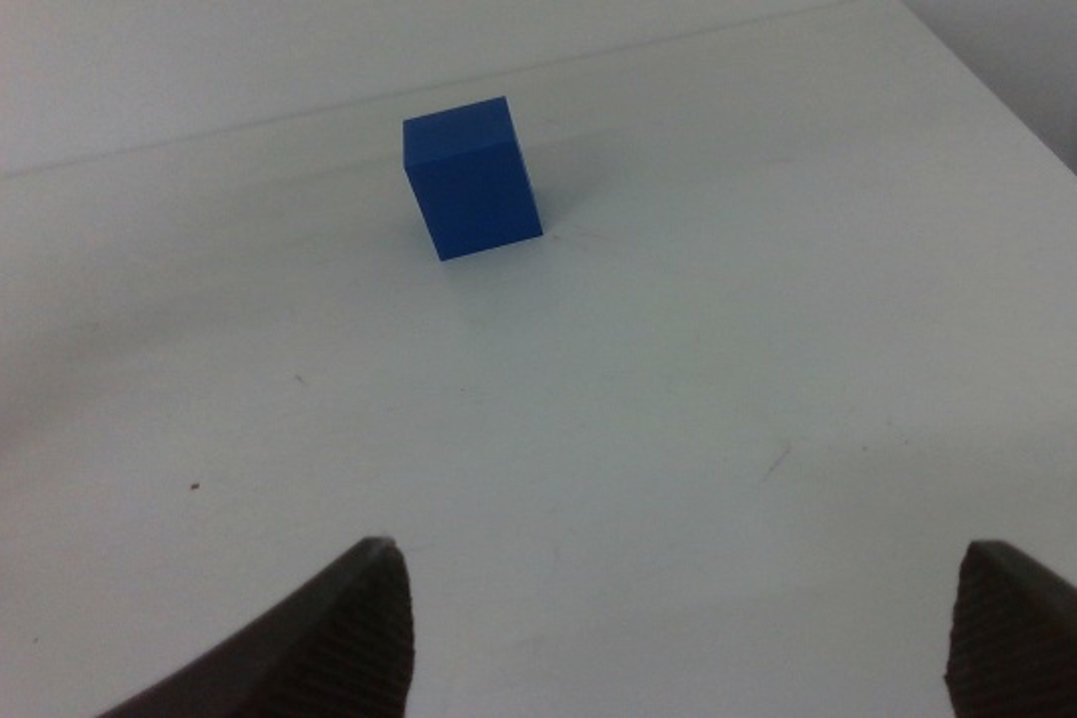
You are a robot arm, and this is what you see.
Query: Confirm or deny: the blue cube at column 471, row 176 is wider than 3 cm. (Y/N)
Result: Y
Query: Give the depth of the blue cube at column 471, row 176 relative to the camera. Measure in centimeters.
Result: 41.1
